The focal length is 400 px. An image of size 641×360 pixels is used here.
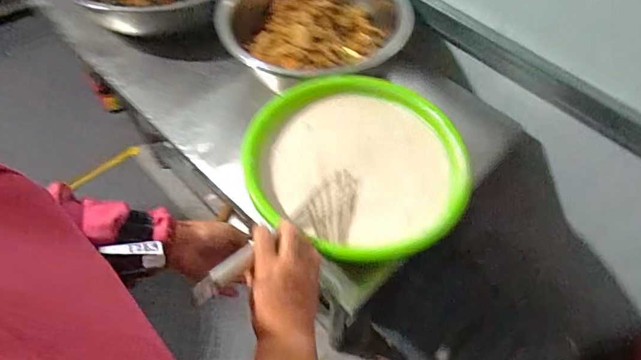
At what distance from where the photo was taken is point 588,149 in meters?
0.807

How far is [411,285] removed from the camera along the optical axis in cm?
109.6

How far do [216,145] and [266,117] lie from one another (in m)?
0.156

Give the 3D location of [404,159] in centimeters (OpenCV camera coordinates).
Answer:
(15.4, -3.7, 72.1)

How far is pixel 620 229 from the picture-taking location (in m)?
0.845

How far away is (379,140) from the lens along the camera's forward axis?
0.733 metres

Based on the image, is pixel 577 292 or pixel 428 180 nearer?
pixel 428 180

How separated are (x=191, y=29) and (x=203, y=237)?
1.792 ft

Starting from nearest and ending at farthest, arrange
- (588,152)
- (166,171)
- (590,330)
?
(588,152) < (590,330) < (166,171)

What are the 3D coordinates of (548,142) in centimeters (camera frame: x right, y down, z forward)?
(51.1, -8.4, 85.9)

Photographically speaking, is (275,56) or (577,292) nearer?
(275,56)

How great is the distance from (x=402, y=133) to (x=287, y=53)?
320 millimetres

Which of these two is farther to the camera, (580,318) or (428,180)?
(580,318)

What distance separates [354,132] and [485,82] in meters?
0.374

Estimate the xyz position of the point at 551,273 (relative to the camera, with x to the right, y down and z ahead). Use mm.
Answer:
(589, 237, 972)

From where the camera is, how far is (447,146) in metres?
0.704

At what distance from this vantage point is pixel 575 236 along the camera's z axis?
92.9 centimetres

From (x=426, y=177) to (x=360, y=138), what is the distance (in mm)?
141

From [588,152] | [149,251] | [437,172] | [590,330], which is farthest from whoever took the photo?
[590,330]

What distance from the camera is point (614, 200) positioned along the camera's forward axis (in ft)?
2.717

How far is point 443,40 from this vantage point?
0.916 m

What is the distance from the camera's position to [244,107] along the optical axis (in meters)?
0.976

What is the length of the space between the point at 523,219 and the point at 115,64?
1.070m
